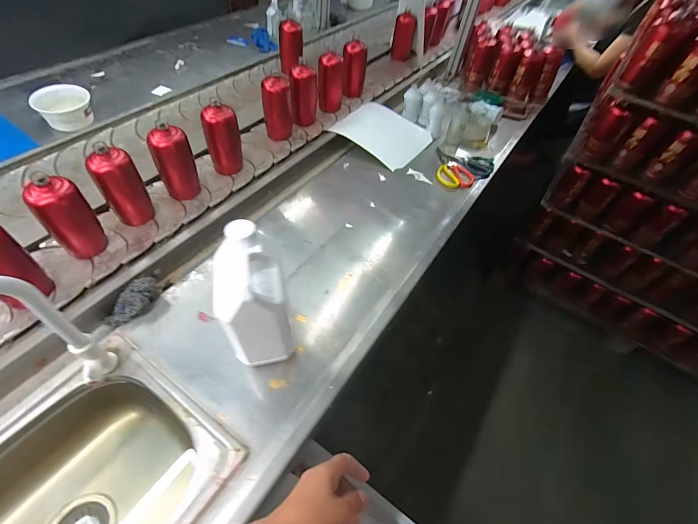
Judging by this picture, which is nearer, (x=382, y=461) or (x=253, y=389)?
(x=253, y=389)

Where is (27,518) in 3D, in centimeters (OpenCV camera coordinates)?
(-51.7, 41.3, 55.7)

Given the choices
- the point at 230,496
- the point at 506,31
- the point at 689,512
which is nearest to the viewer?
the point at 230,496

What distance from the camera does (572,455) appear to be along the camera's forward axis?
4.290 ft

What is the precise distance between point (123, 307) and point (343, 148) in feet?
2.529

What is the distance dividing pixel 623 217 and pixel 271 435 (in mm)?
1307

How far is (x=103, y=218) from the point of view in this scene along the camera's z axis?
78.8 cm

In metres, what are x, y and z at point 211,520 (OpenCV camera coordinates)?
(-0.193, 0.363, 0.485)

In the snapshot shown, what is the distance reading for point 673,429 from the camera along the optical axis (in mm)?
1286

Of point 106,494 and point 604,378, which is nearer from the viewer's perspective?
point 106,494

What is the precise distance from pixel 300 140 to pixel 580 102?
1548 millimetres

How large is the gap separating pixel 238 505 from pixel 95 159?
0.665 m

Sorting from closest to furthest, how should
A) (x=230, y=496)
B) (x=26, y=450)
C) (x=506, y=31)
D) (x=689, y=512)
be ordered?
(x=230, y=496)
(x=26, y=450)
(x=689, y=512)
(x=506, y=31)

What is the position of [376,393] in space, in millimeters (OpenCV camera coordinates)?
(114, 537, 1409)

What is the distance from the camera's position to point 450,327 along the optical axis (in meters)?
1.499

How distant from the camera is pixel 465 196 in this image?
0.974 m

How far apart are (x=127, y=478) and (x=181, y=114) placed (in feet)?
3.226

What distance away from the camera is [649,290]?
1276 mm

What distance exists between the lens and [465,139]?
120.1 cm

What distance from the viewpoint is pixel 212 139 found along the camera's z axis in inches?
33.64

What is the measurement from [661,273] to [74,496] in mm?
1712

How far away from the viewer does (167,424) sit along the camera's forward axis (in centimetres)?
63.2
